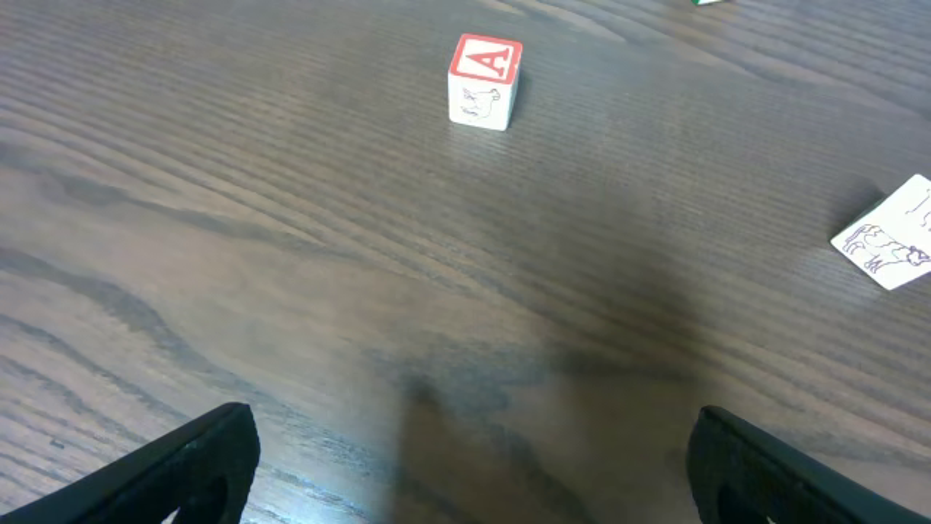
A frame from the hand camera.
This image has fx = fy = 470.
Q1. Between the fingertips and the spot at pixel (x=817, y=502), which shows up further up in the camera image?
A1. In the camera image, the fingertips appear further up.

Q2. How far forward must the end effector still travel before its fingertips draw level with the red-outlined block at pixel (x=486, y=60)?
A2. Close to 16.9 centimeters.

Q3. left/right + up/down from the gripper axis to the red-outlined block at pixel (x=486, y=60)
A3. Shift 0.8 centimeters to the right and 6.0 centimeters up.

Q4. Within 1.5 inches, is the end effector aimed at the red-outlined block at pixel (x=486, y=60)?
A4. no

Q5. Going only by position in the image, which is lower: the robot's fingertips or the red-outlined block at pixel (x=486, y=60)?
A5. The robot's fingertips are lower in the image.

